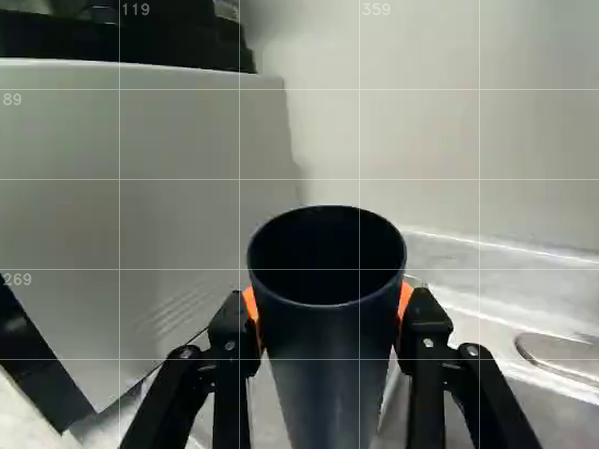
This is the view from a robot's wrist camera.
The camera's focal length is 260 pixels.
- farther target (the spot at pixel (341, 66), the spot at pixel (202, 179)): the spot at pixel (341, 66)
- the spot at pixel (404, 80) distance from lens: 36 centimeters
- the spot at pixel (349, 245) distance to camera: 16 centimeters
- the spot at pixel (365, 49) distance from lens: 37 centimeters
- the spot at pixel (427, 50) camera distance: 33 centimeters
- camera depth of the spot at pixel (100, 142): 23 centimeters
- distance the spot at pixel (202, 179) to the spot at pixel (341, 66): 28 centimeters
